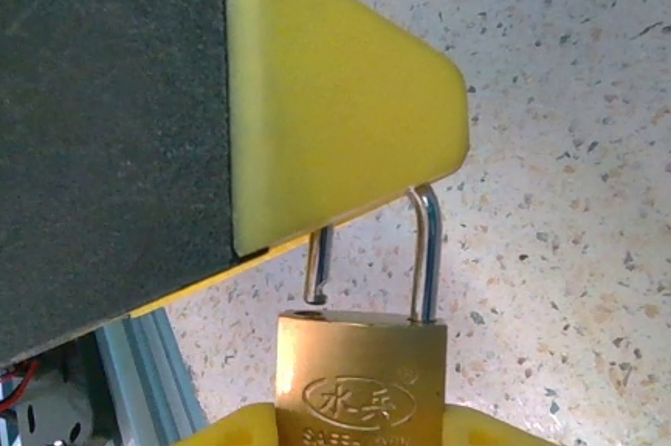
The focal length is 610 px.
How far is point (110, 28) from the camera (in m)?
0.065
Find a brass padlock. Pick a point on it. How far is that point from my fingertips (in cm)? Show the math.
Where the fingertips would meet: at (362, 442), depth: about 9.3 cm
Brass padlock: at (360, 377), depth: about 8.6 cm
Forward = object depth - fingertip depth = 8.6 - 9.3 = -0.7 cm
Right of the fingertips: about 0.0 cm
Down from the fingertips: about -1.2 cm
Straight-line distance = sqrt(forward^2 + right^2 + down^2) = sqrt((-0.7)^2 + 0.0^2 + (-1.2)^2) = 1.4 cm
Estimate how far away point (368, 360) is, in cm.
8.6
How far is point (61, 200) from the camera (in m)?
0.066
